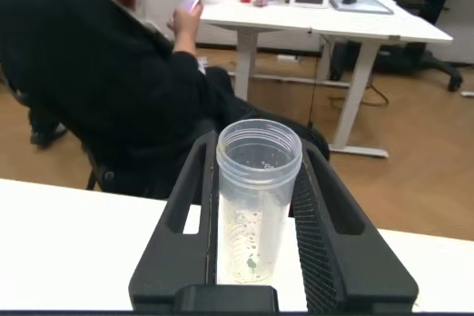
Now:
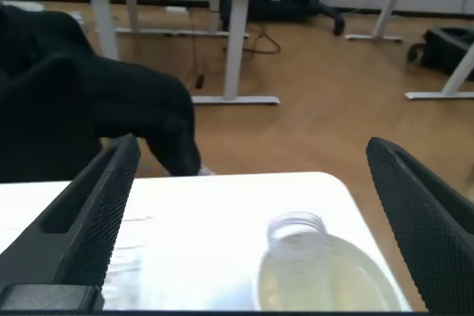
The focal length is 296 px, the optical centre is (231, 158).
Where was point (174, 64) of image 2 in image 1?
[285, 108]
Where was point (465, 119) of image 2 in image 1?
out of view
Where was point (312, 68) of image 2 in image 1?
[424, 124]
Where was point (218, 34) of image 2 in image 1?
[326, 83]
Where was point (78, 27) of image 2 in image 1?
[229, 80]
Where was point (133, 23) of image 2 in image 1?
[250, 69]
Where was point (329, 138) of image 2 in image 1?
[443, 199]
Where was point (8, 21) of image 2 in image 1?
[209, 83]
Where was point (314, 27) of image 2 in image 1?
[425, 82]
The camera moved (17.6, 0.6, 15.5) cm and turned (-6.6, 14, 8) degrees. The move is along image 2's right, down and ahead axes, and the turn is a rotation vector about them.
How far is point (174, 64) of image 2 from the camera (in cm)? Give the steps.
In image 1: (285, 108)
Lens distortion: small
Without the rotation = (285, 108) rotated by (6.6, -14, -8) degrees = (203, 71)
Shift in x = 203 − 174 = 29 px
Pixels from centre = 203 − 231 = -28 px
Depth = (focal length × move right − pixels from centre × move ahead) / shift = (296 × 17.6 − (-28) × 15.5) / 29 = (5209.6 − (-434)) / 29 = 5643.6 / 29 = 194.6 cm
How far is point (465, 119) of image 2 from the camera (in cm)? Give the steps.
In image 1: out of view, so can't triangulate
Estimated depth ≈ 177.2 cm
